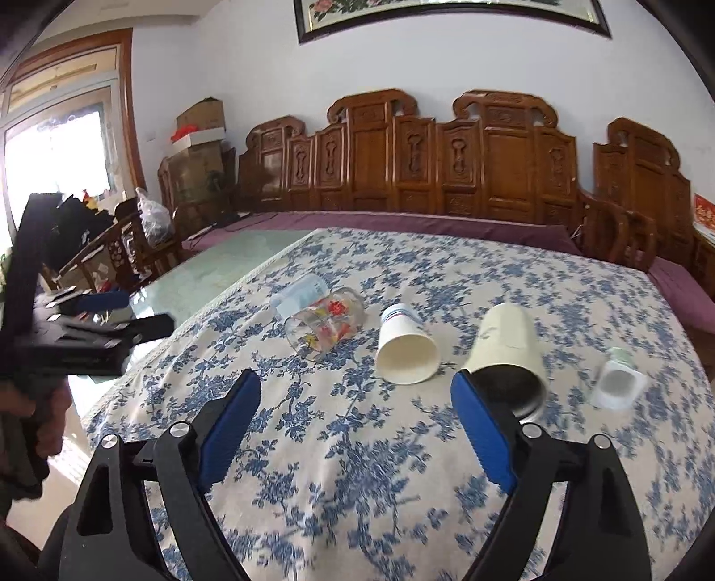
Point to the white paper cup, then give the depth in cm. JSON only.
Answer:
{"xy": [404, 352], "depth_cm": 28.5}

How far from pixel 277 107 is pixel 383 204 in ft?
3.399

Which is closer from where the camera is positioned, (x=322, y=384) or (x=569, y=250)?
(x=322, y=384)

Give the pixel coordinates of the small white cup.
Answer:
(619, 380)

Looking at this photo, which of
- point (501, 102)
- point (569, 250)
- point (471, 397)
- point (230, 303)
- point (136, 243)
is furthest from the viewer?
point (136, 243)

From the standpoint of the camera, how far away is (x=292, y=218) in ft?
4.792

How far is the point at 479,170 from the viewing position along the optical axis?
107.9 centimetres

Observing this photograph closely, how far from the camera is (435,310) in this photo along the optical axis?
41.3cm

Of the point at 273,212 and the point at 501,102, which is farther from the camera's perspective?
the point at 273,212

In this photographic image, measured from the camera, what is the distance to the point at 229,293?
0.540 m

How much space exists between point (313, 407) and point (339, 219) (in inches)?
44.46

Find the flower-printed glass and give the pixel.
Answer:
(326, 328)

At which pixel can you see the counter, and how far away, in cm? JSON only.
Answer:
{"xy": [402, 469], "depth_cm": 21.4}

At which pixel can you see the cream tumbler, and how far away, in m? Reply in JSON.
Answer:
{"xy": [507, 346], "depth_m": 0.213}

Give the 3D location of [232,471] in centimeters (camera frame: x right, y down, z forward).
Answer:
(-12.4, 17.1, 21.8)

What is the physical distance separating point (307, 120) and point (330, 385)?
5.465 ft

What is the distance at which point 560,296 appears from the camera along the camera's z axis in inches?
15.62

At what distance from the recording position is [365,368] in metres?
0.329

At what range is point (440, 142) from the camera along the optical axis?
112.2 centimetres

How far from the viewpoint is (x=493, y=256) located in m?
0.547

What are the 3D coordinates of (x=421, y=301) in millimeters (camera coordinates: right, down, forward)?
(107, 1, 436)

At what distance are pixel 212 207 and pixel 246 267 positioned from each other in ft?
4.335
